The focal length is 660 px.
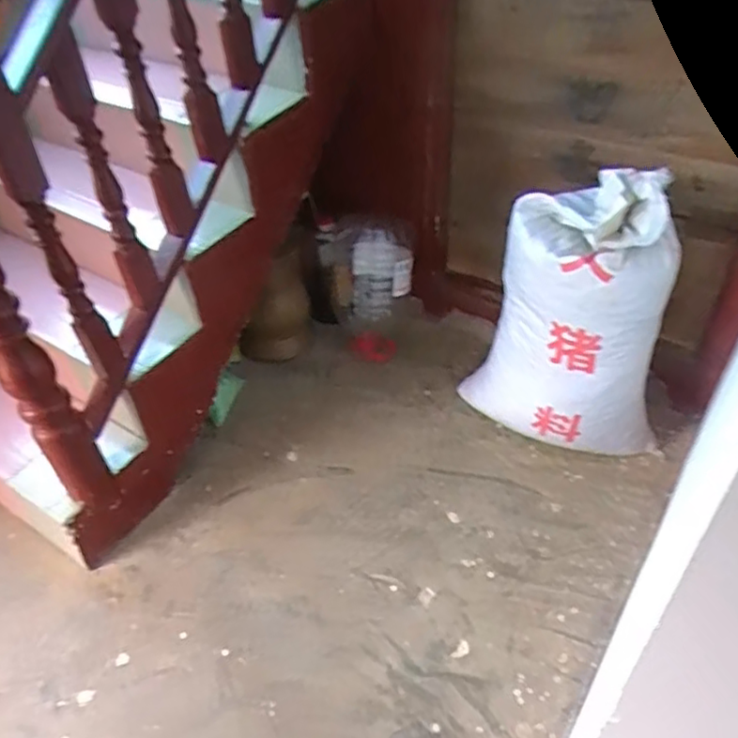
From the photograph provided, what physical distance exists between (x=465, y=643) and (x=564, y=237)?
0.84 meters

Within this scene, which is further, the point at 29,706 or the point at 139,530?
the point at 139,530

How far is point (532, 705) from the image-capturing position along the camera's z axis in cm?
121.7

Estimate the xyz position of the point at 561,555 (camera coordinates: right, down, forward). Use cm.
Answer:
(41.8, 40.4, 142.0)

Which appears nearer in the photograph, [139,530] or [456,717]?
[456,717]

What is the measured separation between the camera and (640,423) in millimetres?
1572

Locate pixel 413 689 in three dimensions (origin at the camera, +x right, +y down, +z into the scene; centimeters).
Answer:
(8.5, 61.0, 124.6)

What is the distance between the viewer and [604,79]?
1.39 m

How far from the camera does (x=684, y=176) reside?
4.452 ft

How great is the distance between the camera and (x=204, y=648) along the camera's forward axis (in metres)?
1.31

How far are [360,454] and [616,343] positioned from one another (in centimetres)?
67.3

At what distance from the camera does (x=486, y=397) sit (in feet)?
5.36

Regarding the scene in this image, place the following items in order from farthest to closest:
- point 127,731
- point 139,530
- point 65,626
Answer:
1. point 139,530
2. point 65,626
3. point 127,731

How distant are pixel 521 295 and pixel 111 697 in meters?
1.14

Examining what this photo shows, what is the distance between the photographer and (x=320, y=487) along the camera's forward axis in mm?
1596

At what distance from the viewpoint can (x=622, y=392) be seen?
1456mm

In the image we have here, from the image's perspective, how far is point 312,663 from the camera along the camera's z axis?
1.29 m

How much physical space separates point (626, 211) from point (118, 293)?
3.550ft

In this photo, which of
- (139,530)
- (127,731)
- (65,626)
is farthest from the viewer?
(139,530)

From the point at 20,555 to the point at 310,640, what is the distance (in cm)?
66.3

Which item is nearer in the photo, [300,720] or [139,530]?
[300,720]

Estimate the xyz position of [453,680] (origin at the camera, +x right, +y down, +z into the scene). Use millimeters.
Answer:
(164, 599, 1261)

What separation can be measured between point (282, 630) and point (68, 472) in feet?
1.74
